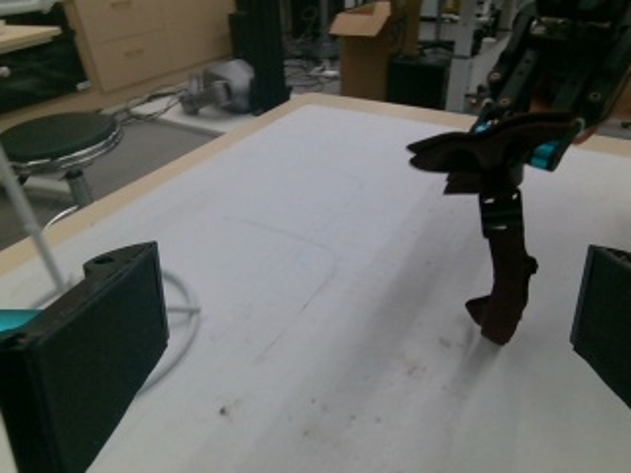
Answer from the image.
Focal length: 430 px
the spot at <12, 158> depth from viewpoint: 41.0in.
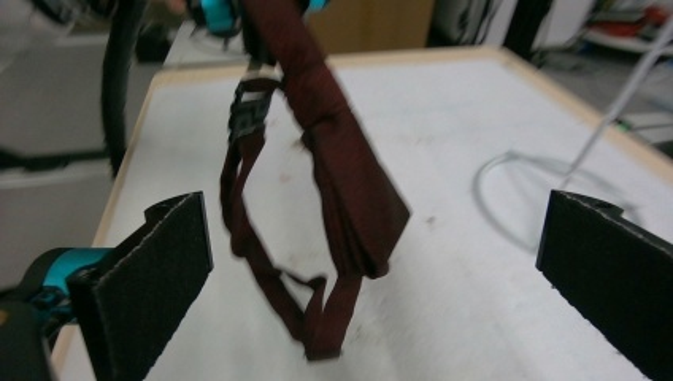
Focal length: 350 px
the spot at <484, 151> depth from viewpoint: 14.4in.
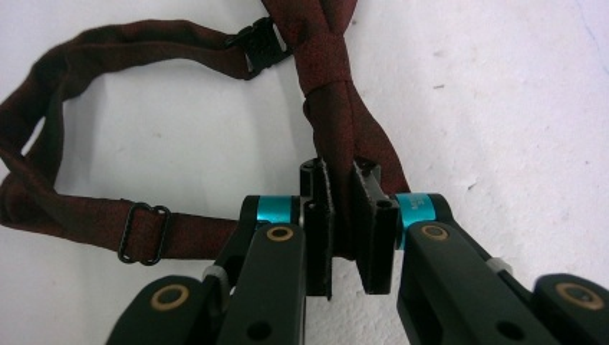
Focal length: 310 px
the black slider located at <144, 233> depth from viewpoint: 3.5in.
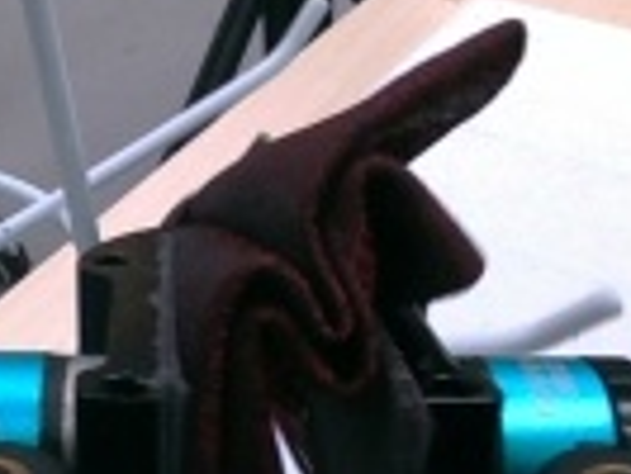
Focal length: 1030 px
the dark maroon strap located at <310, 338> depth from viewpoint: 3.7in.
